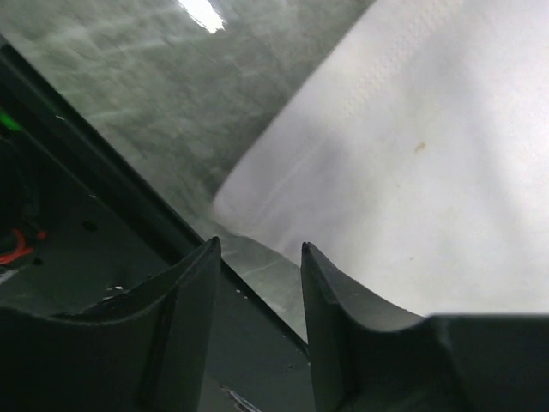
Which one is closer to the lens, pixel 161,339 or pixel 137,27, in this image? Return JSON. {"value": "pixel 161,339"}
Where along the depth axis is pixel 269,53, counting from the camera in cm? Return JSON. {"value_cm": 11.8}
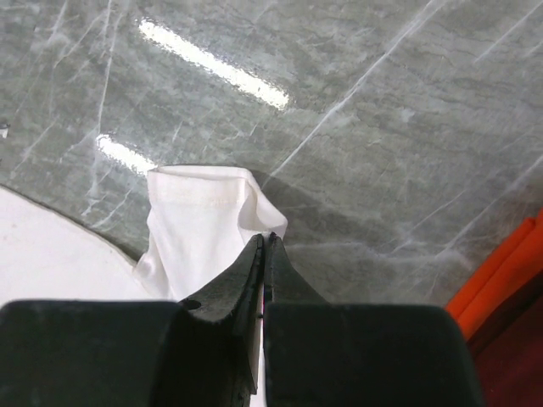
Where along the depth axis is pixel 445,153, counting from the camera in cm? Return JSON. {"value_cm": 20.9}
